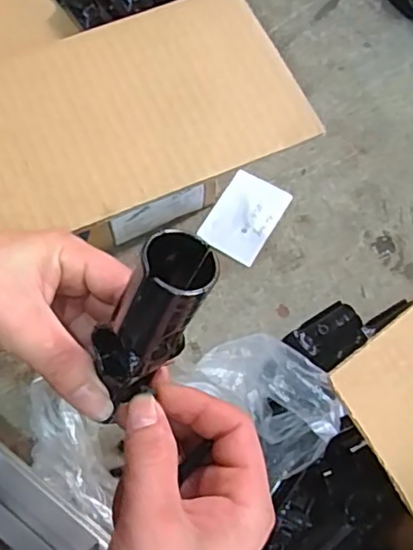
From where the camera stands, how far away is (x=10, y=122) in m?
0.353

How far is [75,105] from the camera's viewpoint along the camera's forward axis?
35.9 centimetres

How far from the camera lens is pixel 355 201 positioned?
651mm

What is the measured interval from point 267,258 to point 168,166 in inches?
11.63

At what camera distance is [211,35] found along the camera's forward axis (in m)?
0.381

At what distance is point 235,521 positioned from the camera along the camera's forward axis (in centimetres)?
25.6

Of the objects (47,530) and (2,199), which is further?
(47,530)

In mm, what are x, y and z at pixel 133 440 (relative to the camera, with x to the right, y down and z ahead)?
(-33, 75, 266)

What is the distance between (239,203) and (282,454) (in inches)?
10.95

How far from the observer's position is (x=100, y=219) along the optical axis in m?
0.337

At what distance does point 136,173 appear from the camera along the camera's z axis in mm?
345

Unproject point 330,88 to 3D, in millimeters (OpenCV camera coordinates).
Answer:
(146, -220, 696)

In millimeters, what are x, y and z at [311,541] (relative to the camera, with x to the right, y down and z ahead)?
(85, 218, 486)

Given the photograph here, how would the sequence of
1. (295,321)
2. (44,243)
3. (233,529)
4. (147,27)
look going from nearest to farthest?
(233,529) < (44,243) < (147,27) < (295,321)

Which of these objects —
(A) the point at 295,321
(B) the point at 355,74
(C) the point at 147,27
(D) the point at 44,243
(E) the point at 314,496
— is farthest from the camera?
(B) the point at 355,74

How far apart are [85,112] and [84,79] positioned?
0.087 ft

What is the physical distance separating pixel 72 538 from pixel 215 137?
27.9 centimetres

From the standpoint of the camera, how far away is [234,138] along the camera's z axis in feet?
1.172

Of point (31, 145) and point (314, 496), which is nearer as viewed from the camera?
point (31, 145)

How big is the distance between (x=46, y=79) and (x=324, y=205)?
0.365 m

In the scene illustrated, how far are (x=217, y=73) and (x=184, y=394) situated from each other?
0.204 m

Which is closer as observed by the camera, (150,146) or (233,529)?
(233,529)

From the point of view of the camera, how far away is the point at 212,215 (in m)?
0.642
